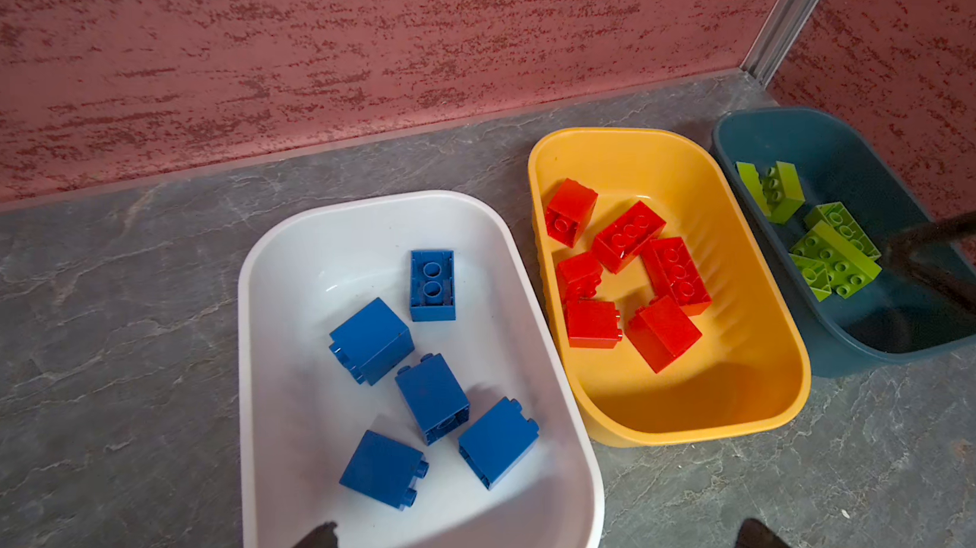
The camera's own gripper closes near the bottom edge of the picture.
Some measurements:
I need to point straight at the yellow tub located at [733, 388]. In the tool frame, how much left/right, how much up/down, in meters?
To line the gripper up with the yellow tub located at [733, 388] in its own frame, it should move 0.152 m right and 0.096 m down.

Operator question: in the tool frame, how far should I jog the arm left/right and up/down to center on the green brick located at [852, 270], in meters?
To center the green brick located at [852, 270] on the tool axis, the gripper moves 0.282 m right and 0.037 m down.

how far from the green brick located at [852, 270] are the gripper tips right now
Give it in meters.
The green brick located at [852, 270] is located 0.391 m from the end effector's fingertips.

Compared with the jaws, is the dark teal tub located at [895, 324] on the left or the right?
Compared with the jaws, the dark teal tub located at [895, 324] is off to the right.

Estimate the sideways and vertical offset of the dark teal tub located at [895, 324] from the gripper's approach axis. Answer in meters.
To center the dark teal tub located at [895, 324] on the tool axis, the gripper moves 0.328 m right and 0.081 m down.

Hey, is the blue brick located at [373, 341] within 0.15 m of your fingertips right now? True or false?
False.

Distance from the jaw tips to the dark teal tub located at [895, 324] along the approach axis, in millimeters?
Measured along the approach axis, the fingertips are short of the dark teal tub located at [895, 324] by 255 mm.

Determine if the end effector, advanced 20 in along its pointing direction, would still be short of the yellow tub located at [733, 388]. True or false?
False.

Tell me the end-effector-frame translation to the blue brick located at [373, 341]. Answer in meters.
Measured from the fingertips in the gripper's own frame, the blue brick located at [373, 341] lies 0.102 m left, 0.042 m down and 0.163 m forward.

